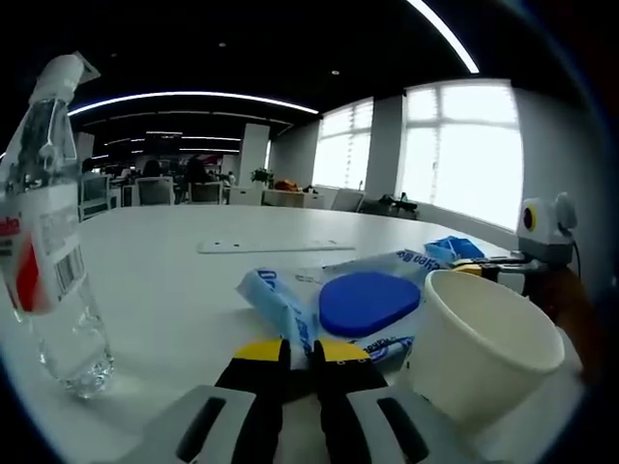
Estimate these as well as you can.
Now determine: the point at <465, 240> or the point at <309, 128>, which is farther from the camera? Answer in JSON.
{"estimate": "point at <309, 128>"}
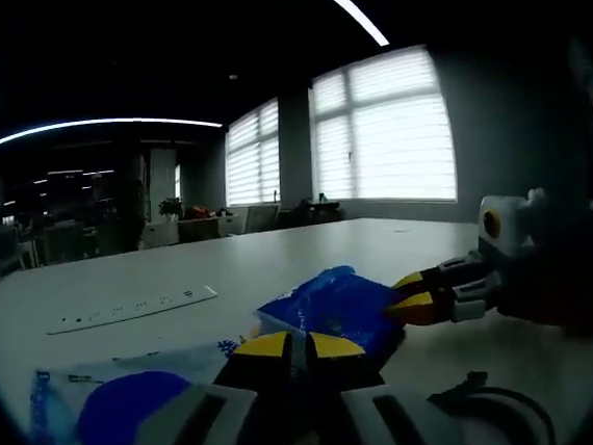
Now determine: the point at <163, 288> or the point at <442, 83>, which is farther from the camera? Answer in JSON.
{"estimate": "point at <442, 83>"}
